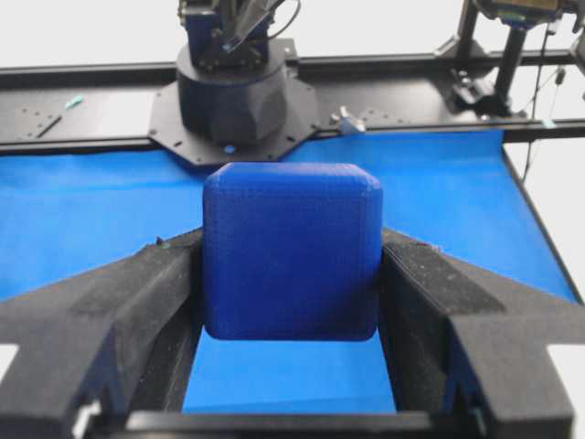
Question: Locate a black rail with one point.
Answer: <83, 82>

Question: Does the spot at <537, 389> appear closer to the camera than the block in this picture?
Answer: Yes

